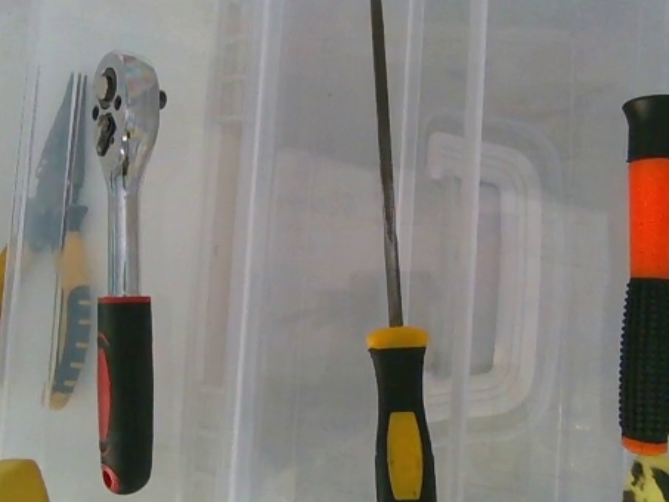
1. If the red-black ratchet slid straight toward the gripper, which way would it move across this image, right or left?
right
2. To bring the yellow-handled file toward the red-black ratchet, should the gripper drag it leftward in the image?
yes
